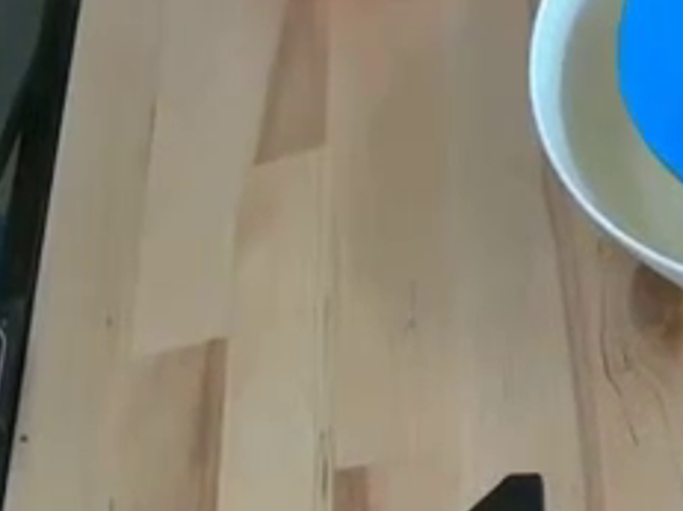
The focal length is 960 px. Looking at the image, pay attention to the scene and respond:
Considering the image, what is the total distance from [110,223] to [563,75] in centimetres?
21.8

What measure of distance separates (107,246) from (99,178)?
0.036 meters

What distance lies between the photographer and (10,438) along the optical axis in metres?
0.389

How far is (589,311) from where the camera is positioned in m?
0.288

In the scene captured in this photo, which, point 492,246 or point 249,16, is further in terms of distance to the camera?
point 249,16

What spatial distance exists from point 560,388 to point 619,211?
6.9 cm

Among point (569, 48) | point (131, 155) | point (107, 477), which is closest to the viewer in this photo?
point (569, 48)

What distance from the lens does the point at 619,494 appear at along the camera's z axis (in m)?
0.258

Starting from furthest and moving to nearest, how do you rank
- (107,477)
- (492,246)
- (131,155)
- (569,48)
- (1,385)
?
1. (131,155)
2. (1,385)
3. (107,477)
4. (492,246)
5. (569,48)

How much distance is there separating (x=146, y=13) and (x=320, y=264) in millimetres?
178

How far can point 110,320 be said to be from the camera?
0.393 metres

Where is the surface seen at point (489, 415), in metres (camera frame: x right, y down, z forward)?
(0.046, 0.049, 0.291)

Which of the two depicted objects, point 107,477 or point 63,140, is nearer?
point 107,477

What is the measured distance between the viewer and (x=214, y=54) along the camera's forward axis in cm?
43.2

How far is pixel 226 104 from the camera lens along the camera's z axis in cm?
41.5

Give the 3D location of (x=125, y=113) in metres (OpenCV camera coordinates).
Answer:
(-0.088, -0.059, 0.444)

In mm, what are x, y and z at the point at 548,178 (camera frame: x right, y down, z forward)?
(69, -26, 318)

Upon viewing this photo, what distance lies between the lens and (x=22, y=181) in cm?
45.4

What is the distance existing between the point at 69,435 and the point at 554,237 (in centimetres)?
19.6

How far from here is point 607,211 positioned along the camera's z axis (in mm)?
236

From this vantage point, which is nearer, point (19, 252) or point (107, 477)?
point (107, 477)

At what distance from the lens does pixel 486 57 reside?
0.355m

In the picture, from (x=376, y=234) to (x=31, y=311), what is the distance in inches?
6.12
